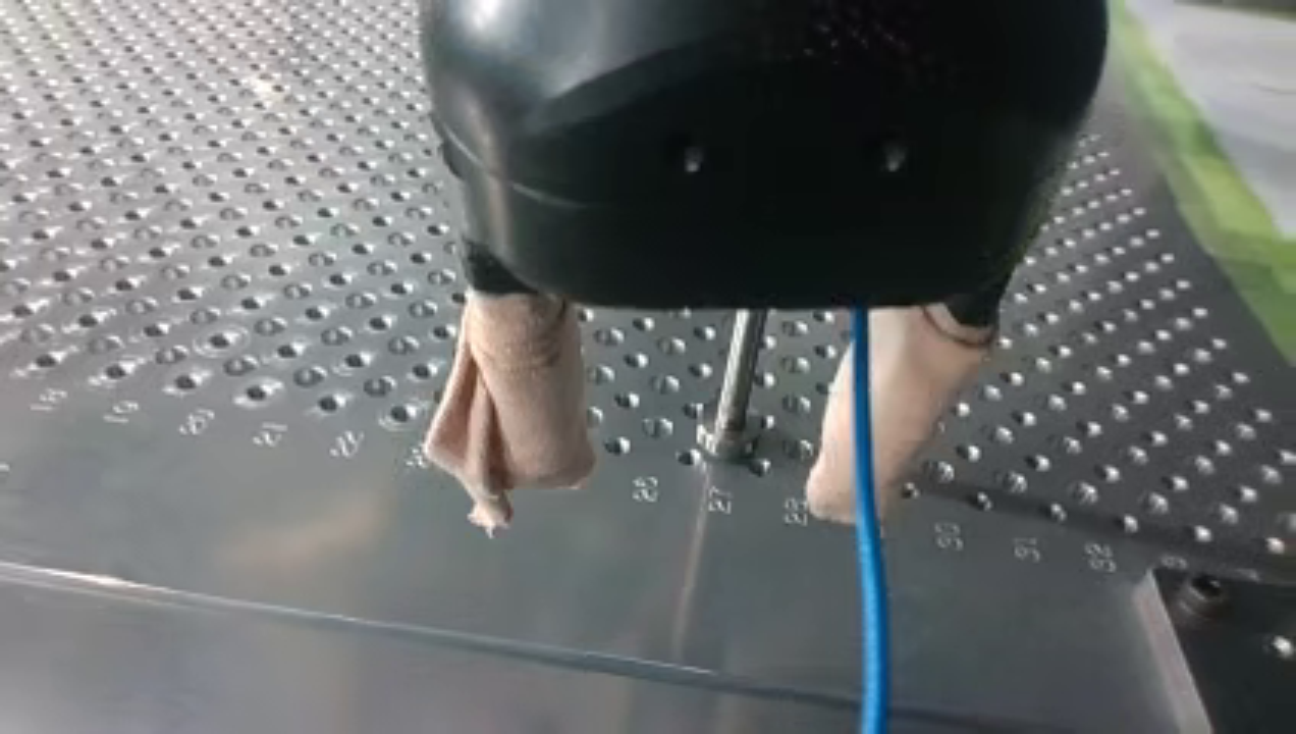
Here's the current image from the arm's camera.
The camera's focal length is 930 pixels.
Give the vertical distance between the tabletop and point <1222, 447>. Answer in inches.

It's 0.0 inches up.

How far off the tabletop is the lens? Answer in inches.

The camera is at 6.7 inches.

